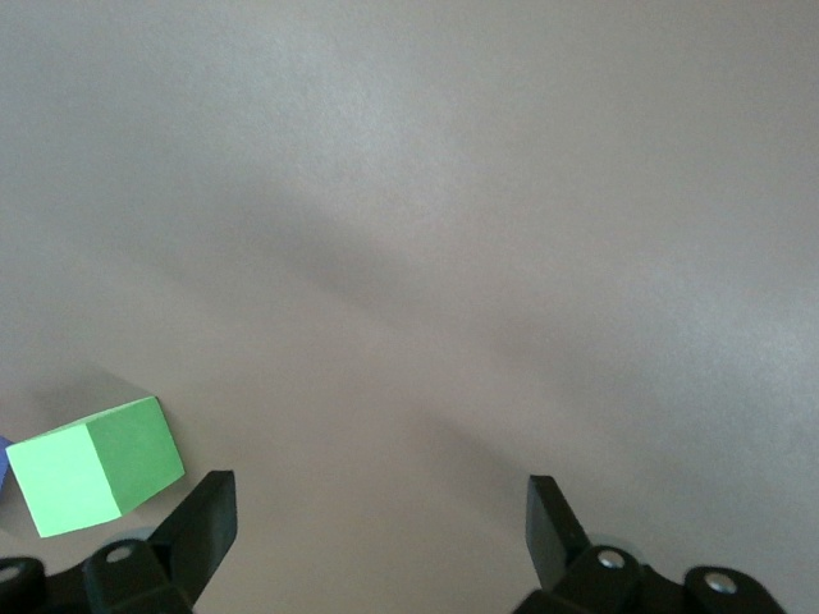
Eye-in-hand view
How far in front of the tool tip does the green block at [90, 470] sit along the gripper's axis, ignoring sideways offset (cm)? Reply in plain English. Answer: Along the gripper's pointing direction, the green block at [90, 470] lies ahead of the fingertips by 11.8 centimetres.
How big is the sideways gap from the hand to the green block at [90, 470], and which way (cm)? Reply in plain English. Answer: Measured sideways from the fingers, the position of the green block at [90, 470] is 17.8 centimetres to the left.
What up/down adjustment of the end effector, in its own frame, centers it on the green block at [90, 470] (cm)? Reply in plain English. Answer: The up/down offset of the green block at [90, 470] from the tool axis, in gripper coordinates, is 4.0 centimetres down.
